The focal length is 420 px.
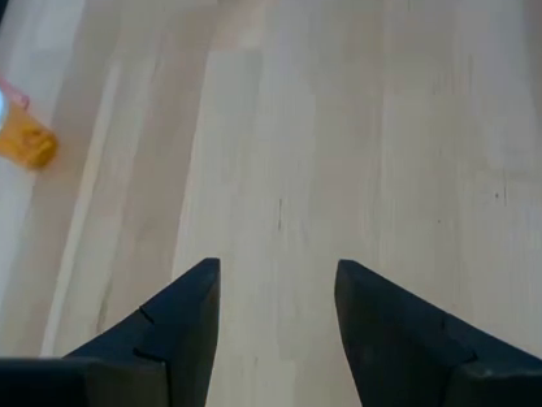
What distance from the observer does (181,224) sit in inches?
12.07

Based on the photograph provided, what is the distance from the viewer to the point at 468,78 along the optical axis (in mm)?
299

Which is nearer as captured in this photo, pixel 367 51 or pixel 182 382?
pixel 182 382

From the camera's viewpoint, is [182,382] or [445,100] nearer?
[182,382]

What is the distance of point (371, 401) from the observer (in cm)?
8.6

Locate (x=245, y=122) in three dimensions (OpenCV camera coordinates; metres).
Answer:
(-0.021, -0.062, 0.323)

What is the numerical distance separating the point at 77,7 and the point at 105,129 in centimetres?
15.1

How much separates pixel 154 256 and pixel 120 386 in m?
0.272

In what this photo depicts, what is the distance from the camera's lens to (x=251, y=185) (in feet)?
1.003

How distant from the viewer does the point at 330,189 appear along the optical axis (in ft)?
0.962

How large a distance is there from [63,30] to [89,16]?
3.0 cm

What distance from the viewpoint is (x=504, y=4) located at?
31.2cm

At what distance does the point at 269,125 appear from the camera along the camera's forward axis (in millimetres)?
318

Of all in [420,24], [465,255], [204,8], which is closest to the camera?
[465,255]

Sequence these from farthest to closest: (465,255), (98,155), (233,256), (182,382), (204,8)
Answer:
(204,8) > (98,155) > (233,256) > (465,255) > (182,382)

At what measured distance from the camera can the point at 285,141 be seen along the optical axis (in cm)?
31.2

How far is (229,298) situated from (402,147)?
0.511 ft

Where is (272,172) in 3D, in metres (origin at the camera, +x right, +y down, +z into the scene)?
(0.000, -0.022, 0.306)

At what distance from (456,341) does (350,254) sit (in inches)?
8.30

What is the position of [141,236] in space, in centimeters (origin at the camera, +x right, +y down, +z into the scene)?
(-9.8, 2.4, 31.0)

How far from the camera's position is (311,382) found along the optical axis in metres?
0.256

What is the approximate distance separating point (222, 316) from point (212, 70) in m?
0.197
